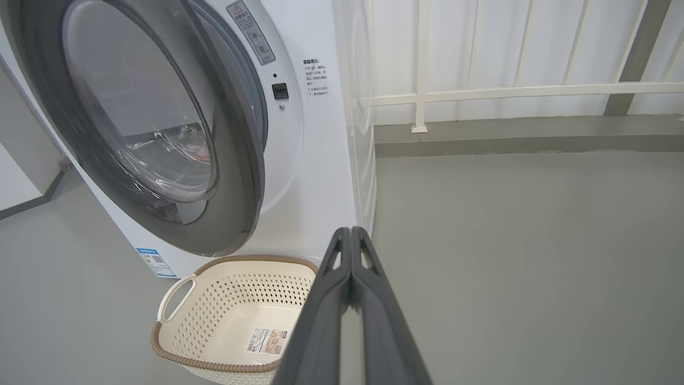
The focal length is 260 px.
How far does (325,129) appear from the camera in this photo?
0.409 meters

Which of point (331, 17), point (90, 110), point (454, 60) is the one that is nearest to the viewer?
point (331, 17)

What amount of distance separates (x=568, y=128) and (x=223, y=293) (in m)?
1.478

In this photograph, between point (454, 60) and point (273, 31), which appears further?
point (454, 60)

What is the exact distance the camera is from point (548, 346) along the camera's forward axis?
47.0cm

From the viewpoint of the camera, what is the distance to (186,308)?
1.729 feet

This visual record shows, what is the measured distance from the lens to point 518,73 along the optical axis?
43.87 inches

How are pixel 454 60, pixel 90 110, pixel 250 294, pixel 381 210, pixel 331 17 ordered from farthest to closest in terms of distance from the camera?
1. pixel 454 60
2. pixel 381 210
3. pixel 250 294
4. pixel 90 110
5. pixel 331 17

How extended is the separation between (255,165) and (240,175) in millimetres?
25

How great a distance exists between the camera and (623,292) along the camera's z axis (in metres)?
0.528

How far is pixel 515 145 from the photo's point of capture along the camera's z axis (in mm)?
1159

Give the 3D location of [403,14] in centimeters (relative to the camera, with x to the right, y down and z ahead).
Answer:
(26.1, -74.5, 107.3)

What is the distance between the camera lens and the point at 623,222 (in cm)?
68.6

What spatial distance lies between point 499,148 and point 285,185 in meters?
1.079

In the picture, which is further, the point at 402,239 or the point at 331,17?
the point at 402,239

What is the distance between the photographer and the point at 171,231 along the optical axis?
486mm

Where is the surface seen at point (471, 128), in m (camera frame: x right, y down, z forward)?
(0.623, -0.314, 1.246)

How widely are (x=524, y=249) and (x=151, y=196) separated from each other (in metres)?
0.864

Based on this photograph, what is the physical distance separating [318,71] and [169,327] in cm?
51.9

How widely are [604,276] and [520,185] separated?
1.323 ft

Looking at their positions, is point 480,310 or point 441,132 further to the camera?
point 441,132

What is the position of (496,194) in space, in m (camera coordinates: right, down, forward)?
(0.526, 0.002, 0.883)

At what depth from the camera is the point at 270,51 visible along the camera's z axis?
14.68 inches
